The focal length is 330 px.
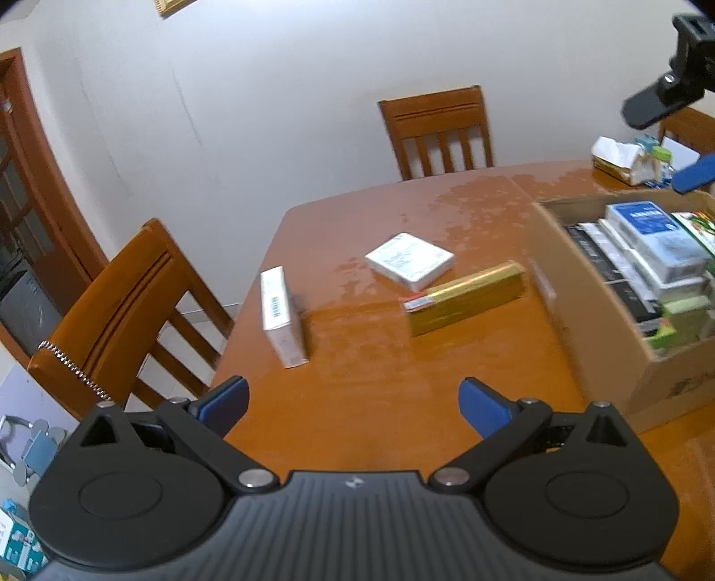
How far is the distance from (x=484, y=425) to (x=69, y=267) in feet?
6.965

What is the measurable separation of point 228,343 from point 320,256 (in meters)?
0.197

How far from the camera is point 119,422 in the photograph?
0.072 metres

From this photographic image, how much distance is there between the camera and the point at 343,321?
0.390m

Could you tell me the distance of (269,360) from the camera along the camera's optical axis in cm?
37.0

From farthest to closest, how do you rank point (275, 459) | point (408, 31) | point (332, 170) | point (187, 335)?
point (332, 170), point (408, 31), point (187, 335), point (275, 459)

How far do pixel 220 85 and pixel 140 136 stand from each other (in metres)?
0.457

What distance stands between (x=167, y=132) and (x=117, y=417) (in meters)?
1.465

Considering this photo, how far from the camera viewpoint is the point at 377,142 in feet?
3.708

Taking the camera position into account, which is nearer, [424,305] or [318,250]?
[424,305]

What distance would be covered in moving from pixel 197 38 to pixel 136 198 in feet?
2.682

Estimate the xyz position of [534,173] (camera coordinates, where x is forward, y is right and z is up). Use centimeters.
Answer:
(58.0, 37.2, 26.4)

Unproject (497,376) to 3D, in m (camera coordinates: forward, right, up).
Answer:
(0.276, 0.130, -0.068)

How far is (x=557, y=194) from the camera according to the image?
499 millimetres

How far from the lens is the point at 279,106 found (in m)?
1.056

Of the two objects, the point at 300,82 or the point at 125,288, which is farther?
the point at 300,82

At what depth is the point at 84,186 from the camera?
49.26 inches

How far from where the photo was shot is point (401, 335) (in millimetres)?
349

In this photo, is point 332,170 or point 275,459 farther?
point 332,170

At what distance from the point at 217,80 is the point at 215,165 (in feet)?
1.194

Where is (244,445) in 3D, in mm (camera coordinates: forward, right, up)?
(287, -105, -138)

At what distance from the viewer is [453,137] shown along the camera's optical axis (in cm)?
107.4

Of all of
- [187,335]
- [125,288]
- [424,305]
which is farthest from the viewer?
[187,335]
